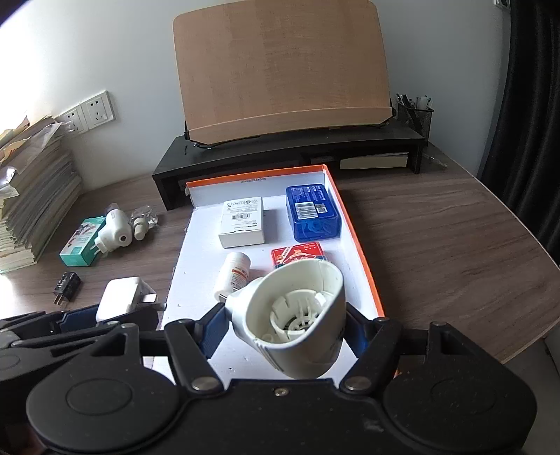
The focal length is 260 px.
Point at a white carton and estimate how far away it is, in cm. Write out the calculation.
Location: (242, 215)
Edges: (220, 224), (262, 220)
Size in pixels = √((262 − 220)² + (224 − 220)²) = 42 px
Real size ≈ 5.8 cm
Depth = focal length × real size ÷ size in pixels = 260 × 5.8 ÷ 42 = 35.9 cm
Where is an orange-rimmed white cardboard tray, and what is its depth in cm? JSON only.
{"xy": [203, 254], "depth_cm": 34.9}
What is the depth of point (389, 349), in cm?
7.2
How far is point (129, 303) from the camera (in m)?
0.16
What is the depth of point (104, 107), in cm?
46.5
